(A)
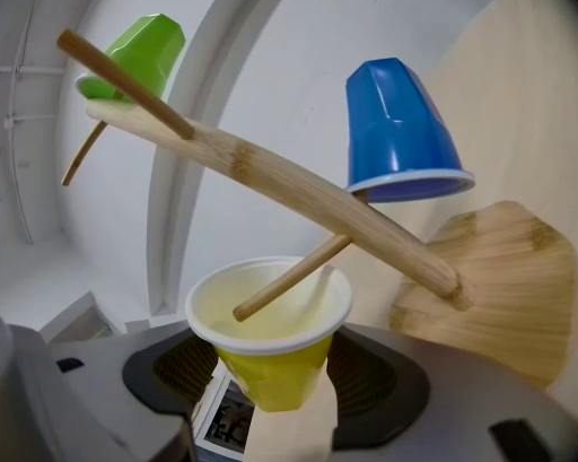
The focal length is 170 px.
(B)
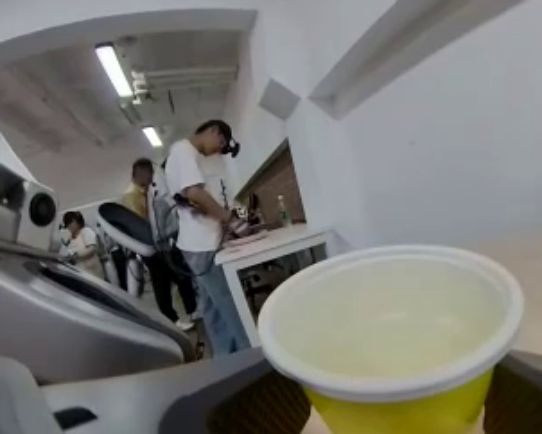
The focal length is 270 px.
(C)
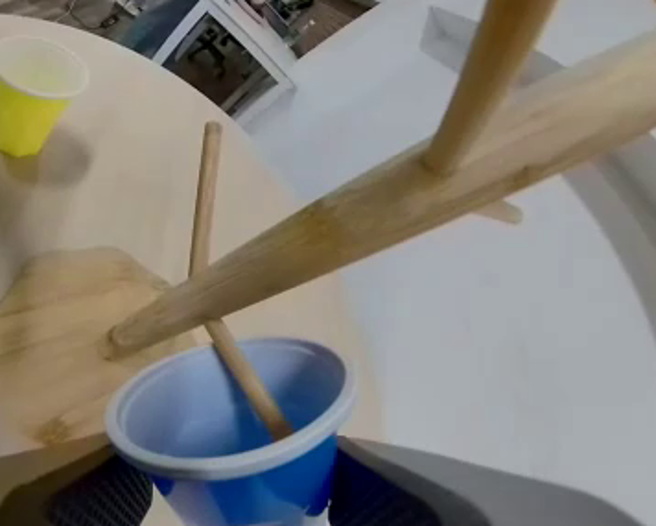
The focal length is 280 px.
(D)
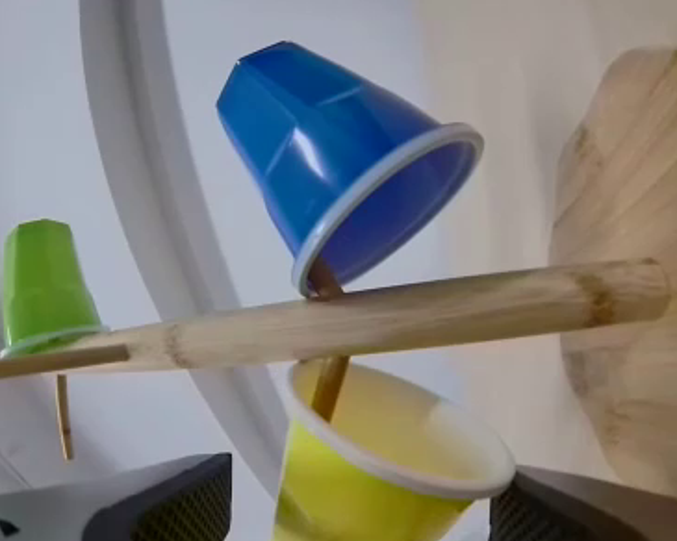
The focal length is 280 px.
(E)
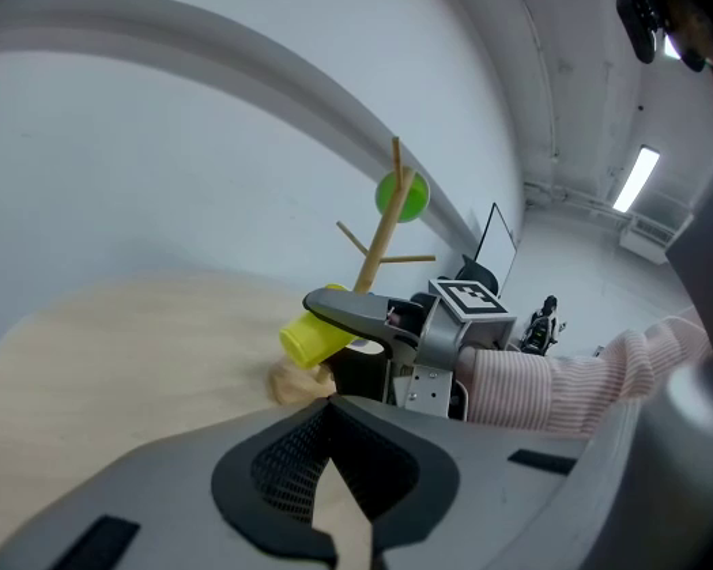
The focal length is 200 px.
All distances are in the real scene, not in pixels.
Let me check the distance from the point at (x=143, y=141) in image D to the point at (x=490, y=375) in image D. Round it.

96 centimeters

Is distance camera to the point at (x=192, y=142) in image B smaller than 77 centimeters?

no

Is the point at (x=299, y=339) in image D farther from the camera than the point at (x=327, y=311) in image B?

no

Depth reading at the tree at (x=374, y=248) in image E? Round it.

26 centimeters

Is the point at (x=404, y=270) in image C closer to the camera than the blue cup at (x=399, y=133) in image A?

no

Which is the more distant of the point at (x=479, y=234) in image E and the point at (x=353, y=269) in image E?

the point at (x=479, y=234) in image E

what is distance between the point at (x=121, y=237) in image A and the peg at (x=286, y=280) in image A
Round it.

120 centimeters

